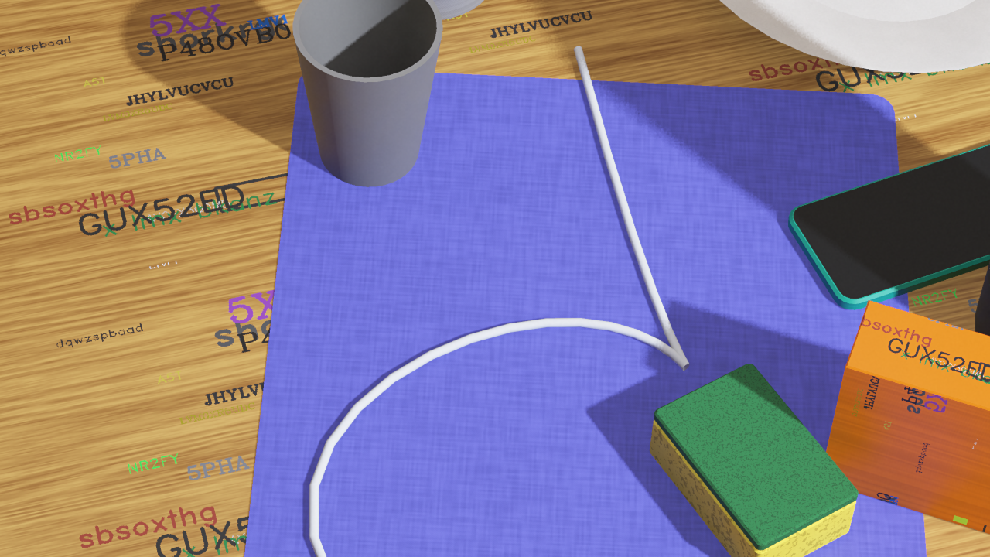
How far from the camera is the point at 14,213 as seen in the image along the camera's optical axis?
1368 millimetres

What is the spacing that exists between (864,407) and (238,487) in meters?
0.298

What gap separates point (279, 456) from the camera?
4.200 feet

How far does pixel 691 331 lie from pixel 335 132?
0.206 metres

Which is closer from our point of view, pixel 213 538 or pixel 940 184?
pixel 213 538

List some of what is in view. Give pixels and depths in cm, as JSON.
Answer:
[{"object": "sponge", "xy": [752, 468], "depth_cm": 124.2}]

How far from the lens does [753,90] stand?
143.5 centimetres

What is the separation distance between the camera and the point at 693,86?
4.709 feet

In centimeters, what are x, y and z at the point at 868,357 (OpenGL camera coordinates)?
(16.9, -3.6, -120.9)

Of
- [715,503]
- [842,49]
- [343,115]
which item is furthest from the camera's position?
[842,49]

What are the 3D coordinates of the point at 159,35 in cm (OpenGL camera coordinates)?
(-18.2, 13.2, -144.8)

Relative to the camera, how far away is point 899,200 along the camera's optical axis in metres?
1.379

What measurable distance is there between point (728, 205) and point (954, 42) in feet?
0.549

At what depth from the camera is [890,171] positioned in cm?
140.2

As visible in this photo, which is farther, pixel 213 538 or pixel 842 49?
pixel 842 49

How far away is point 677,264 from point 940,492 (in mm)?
191

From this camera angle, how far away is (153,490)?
1267 mm

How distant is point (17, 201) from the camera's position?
137.3 cm
